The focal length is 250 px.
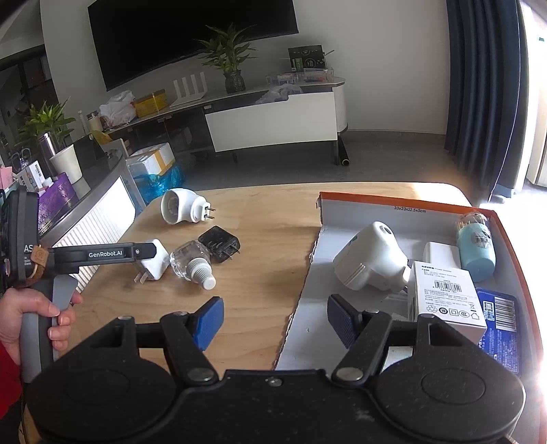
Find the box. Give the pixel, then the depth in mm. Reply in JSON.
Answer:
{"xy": [403, 204], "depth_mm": 256}

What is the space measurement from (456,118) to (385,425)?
1528 mm

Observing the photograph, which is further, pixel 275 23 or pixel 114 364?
pixel 275 23

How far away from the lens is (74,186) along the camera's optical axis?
0.53 m

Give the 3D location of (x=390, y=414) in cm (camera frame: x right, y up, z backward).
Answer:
(2.4, -3.6, -4.0)

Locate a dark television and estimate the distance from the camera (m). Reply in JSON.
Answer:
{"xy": [191, 37], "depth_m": 1.051}

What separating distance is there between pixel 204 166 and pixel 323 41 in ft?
3.37

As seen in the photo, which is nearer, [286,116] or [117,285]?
[117,285]

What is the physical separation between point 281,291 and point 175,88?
1574 millimetres

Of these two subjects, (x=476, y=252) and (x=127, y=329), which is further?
(x=476, y=252)

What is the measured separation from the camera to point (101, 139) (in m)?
1.21

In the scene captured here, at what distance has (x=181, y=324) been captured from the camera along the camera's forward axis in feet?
0.27

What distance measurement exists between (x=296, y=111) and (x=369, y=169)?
0.46 meters

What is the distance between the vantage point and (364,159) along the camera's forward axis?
1.24 metres

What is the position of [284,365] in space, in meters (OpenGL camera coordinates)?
(0.009, -0.102, -0.192)

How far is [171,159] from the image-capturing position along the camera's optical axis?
127.4cm

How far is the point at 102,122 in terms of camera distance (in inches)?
49.47

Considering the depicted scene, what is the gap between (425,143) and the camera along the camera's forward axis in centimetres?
130.4

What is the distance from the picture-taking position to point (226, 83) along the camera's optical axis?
1137 mm
